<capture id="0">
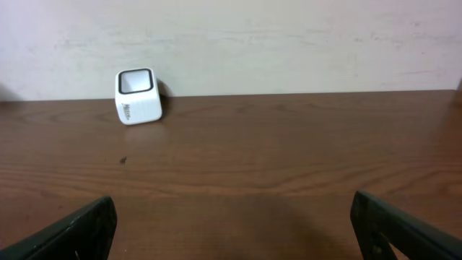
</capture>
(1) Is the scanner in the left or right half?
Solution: Left.
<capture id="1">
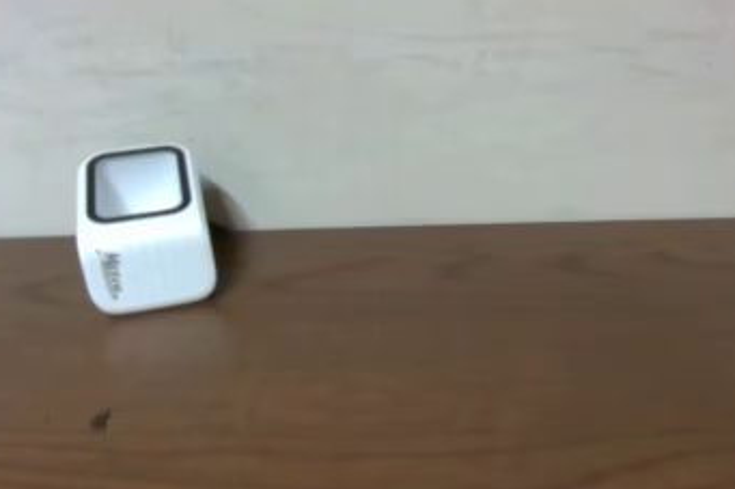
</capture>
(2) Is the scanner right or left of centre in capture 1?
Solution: Left.
